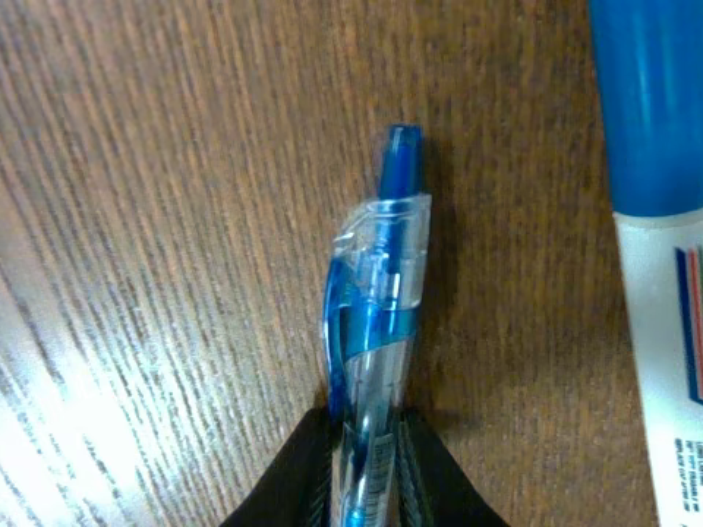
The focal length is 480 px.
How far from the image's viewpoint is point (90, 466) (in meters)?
0.104

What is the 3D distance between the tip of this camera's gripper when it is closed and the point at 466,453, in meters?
0.024

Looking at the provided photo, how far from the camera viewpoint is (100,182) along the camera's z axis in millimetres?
82

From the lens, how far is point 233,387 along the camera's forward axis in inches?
3.78

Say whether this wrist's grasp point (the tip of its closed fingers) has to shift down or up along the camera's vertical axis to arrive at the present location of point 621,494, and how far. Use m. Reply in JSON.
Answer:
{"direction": "down", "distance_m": 0.019}

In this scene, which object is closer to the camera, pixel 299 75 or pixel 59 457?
pixel 299 75

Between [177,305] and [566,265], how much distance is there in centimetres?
7.2

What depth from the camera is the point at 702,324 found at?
0.236 feet

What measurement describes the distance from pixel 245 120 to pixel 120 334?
0.156 ft

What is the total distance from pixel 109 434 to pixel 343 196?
0.070 m

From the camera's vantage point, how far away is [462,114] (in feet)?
0.249

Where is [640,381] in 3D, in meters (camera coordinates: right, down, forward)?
(0.053, 0.021, 0.084)

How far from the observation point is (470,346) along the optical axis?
91 mm

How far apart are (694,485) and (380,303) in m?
0.069

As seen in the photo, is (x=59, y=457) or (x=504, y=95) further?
(x=59, y=457)

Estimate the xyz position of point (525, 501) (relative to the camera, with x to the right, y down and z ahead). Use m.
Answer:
(0.040, 0.054, 0.106)

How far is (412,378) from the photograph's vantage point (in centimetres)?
9.4

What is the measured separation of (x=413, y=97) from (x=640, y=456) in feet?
0.298

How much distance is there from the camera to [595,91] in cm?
7.4

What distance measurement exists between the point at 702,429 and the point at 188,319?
0.095 meters

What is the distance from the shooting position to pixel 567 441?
10.0 centimetres

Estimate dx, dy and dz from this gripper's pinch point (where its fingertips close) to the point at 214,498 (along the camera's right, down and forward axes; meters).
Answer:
(-0.033, 0.019, 0.012)

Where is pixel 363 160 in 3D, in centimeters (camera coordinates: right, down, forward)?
(0.2, -1.7, 8.0)

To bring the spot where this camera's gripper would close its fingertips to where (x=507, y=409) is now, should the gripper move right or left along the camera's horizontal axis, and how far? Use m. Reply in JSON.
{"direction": "right", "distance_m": 0.029}
